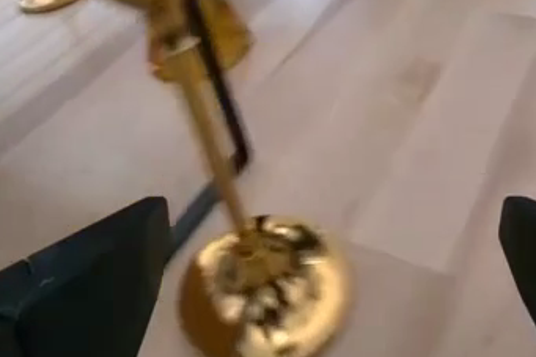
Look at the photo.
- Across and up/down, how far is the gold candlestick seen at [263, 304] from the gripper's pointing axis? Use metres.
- Aligning the claw with the gold candlestick seen at [263, 304] in the gripper's frame takes 0.022 m left and 0.069 m down.
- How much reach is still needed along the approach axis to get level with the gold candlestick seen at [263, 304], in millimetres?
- 61 mm or so.
